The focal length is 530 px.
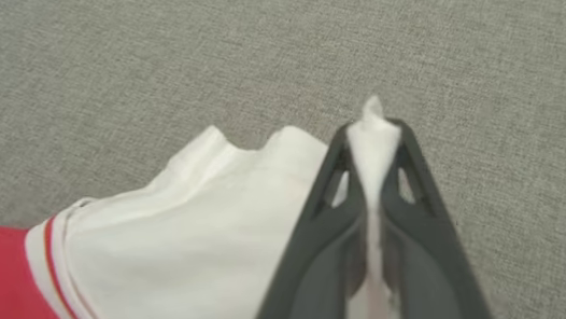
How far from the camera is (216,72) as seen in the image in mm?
244

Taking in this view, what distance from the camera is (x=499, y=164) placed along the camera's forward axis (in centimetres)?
19.8

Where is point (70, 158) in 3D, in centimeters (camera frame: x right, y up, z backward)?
(-9.0, 0.1, -24.1)

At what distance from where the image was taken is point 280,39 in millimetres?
247

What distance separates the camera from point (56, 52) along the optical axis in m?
0.270

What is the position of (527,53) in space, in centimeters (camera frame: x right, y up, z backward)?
(10.6, 4.5, -21.8)

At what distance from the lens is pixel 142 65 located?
25.5cm

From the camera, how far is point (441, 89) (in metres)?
0.217

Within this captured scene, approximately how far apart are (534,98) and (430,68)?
0.045 m

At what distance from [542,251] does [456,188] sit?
0.037 m

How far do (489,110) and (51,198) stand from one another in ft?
0.600

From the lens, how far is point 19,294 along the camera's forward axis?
0.710ft

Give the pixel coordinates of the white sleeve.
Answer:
(171, 257)

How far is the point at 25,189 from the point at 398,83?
6.42 inches

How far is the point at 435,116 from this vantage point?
0.697 ft
